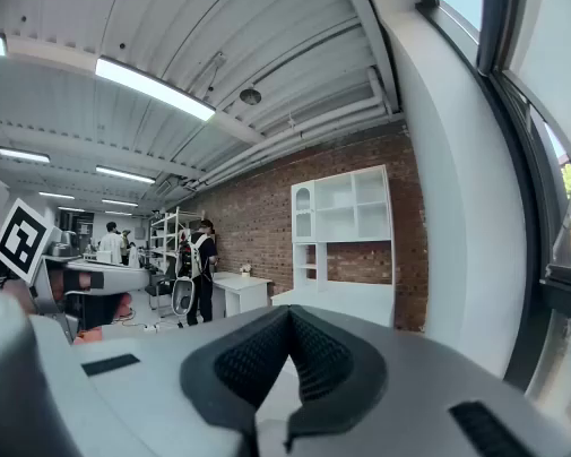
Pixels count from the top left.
[INFO] extra camera distance pixel x=205, y=139 compared to pixel x=373, y=157: 3 feet.
[INFO] the desk near x=343, y=298 camera distance: 5 feet.
[INFO] pixel x=148, y=220 camera depth: 16 feet.
[INFO] camera depth of pixel x=257, y=192: 9 feet.
[INFO] pixel x=320, y=97 depth value: 5 feet.
[INFO] pixel x=275, y=206 depth: 8 feet.
